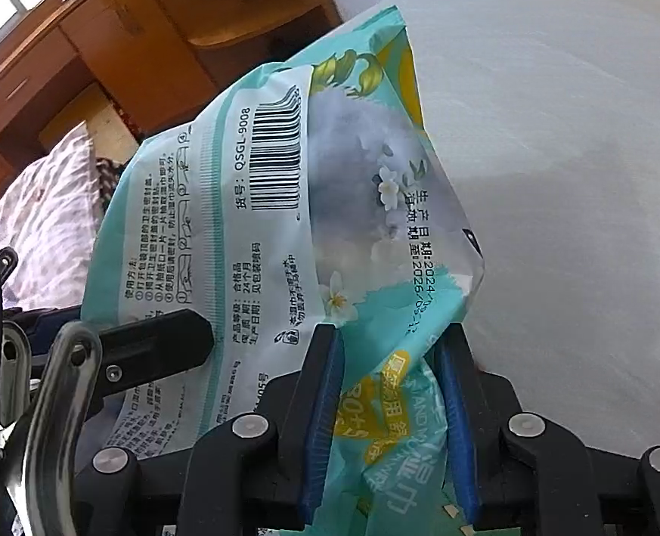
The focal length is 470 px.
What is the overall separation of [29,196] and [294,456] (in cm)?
144.5

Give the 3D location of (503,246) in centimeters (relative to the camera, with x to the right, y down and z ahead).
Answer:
(7.8, -0.9, 19.8)

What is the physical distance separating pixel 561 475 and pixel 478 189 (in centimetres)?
17.6

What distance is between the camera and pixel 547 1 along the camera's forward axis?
0.273 meters

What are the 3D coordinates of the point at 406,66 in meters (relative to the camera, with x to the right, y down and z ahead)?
(0.025, -0.068, 0.146)

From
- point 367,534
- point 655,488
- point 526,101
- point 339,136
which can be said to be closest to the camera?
point 655,488

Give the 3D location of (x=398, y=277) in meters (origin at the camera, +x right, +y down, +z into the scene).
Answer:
(0.019, 0.003, 0.128)

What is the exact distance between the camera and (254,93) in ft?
0.508

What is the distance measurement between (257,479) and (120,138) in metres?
2.350

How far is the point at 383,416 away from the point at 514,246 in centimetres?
11.6

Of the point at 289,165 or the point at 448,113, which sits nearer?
the point at 289,165

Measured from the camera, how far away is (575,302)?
169 millimetres

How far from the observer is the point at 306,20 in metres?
1.419

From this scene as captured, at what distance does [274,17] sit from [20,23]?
159.5 centimetres

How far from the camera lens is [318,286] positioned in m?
0.138

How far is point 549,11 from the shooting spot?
26.6cm

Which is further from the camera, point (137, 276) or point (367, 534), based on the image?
point (137, 276)

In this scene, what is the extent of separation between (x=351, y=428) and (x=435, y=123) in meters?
0.199

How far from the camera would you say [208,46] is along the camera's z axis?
4.623ft

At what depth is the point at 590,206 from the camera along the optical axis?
0.185 m

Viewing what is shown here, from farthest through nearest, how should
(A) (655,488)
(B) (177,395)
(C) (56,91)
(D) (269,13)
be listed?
(C) (56,91), (D) (269,13), (B) (177,395), (A) (655,488)

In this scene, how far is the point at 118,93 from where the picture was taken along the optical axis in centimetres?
186.4

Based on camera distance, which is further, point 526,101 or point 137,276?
point 526,101
